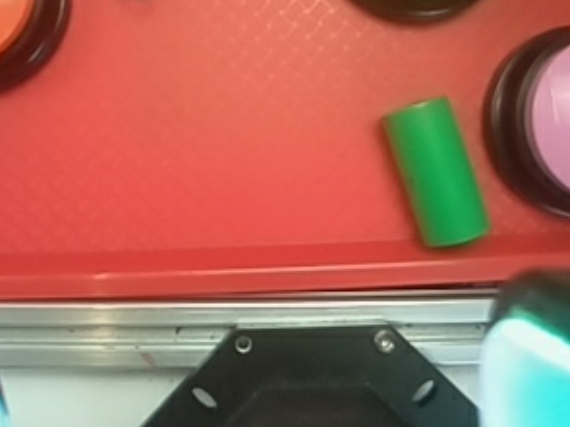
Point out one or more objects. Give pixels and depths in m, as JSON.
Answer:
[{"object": "green foam cylinder", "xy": [437, 174], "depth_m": 0.281}, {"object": "red tray", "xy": [225, 120], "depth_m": 0.291}]

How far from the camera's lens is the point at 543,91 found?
0.27 metres

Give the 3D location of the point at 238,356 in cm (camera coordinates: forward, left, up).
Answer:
(28.1, 2.0, -6.2)

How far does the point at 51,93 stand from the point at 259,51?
9.9 centimetres

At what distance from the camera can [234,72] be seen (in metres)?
0.29

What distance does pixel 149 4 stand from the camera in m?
0.28

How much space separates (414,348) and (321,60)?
135mm

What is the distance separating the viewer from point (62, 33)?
0.28 meters

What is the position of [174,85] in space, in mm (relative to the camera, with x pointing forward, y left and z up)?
(288, 50, 58)

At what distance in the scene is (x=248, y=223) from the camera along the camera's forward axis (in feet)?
0.97

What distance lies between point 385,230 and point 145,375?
0.13 m

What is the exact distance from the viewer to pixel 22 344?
29.0cm

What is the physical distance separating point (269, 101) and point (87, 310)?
127 millimetres

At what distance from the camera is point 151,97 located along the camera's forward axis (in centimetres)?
28.8

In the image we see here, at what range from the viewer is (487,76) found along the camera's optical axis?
0.981 ft
